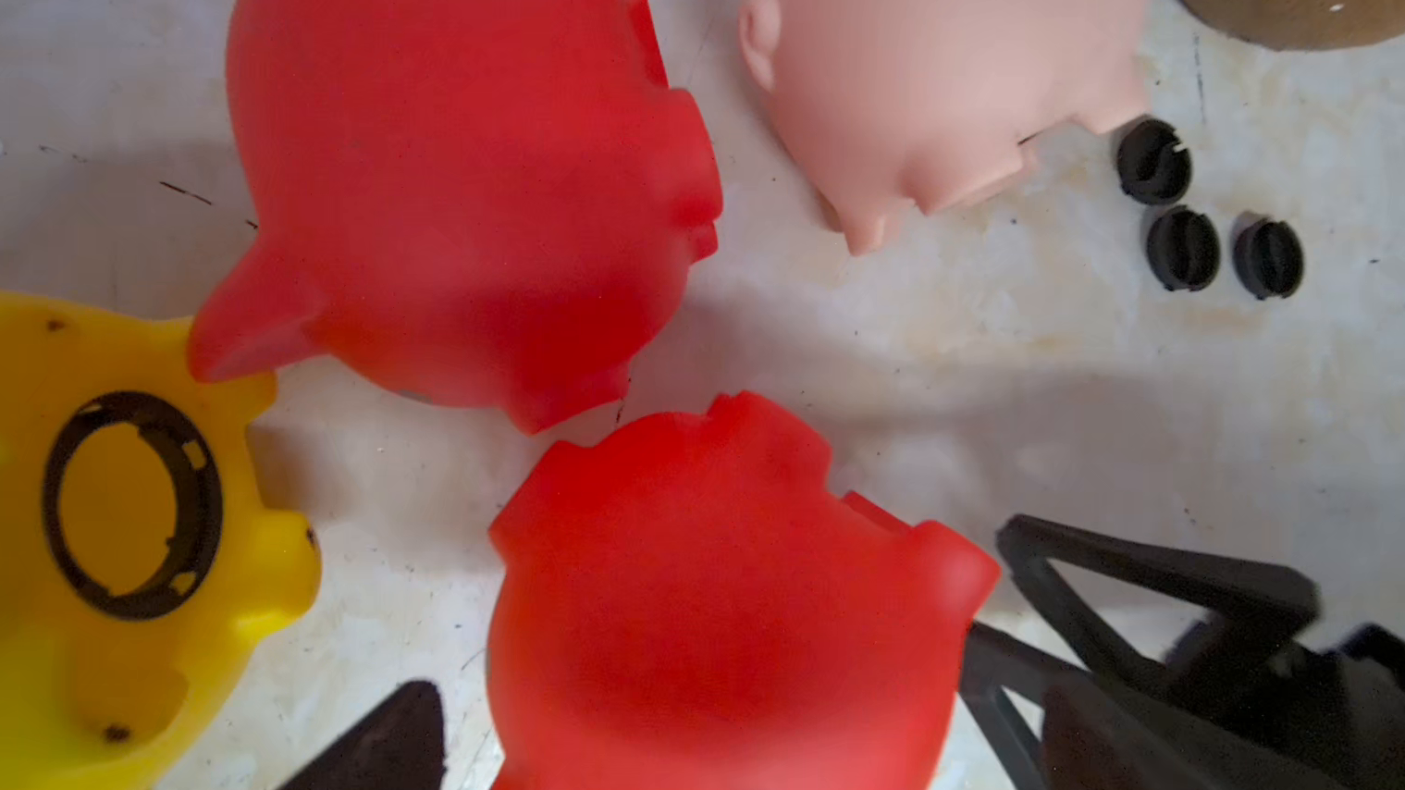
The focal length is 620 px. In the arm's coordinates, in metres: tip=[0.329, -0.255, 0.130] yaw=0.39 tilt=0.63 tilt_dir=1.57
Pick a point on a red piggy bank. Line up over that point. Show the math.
Red piggy bank: at (479, 160)
Spot straight below the gripper: (703, 660)
Error right in the image ≈ -0.042 m
Error up in the image ≈ 0.087 m
Image right, in the arm's axes = (cos(yaw), sin(yaw)) = (cos(0.39), sin(0.39)) = (0.925, 0.380)
Image up, in the arm's axes = (-sin(yaw), cos(yaw)) = (-0.380, 0.925)
Move = error right × image right + error up × image up = -0.042 × (0.925, 0.380) + 0.087 × (-0.380, 0.925) = (-0.072, 0.065) m
Goal = tip + move = (0.329, -0.255) + (-0.072, 0.065) = (0.257, -0.190) m
Distance to move = √((-0.072)² + 0.065²) = 0.097 m
Lined up already (within 0.02 m)? 0.097 ≥ 0.02, so no
